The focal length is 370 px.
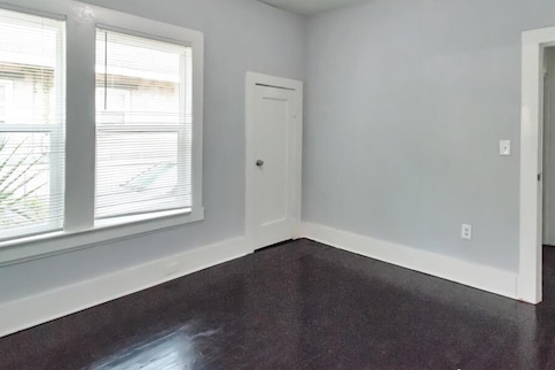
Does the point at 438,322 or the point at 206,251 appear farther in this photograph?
the point at 206,251

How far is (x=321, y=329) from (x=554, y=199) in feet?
11.6

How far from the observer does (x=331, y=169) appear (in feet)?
14.1

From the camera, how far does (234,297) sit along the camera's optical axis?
302 cm

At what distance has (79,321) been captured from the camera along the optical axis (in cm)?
271

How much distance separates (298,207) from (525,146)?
8.45 ft

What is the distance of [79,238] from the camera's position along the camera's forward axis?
9.34ft

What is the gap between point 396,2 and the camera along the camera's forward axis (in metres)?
3.50

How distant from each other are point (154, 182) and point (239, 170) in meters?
0.90

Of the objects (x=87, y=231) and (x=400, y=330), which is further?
(x=87, y=231)

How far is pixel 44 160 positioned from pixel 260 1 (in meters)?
2.57

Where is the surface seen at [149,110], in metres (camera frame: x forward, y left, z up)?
(3.17, 1.07, 0.63)

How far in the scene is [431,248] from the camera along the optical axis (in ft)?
11.2

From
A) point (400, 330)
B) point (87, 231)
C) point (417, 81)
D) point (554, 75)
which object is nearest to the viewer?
point (400, 330)

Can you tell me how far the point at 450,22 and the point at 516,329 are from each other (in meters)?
2.53

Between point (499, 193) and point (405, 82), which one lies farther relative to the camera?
point (405, 82)

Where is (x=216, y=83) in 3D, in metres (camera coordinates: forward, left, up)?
(3.58, 0.59, 0.99)

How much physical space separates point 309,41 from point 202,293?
3.08 m

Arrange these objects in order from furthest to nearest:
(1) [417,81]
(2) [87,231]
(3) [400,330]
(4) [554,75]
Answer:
1. (4) [554,75]
2. (1) [417,81]
3. (2) [87,231]
4. (3) [400,330]

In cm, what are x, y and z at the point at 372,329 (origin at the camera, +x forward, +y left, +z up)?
(247, -64, -96)

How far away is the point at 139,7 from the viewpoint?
300 centimetres

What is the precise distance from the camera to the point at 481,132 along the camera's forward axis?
301 cm

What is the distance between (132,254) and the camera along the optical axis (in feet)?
10.4
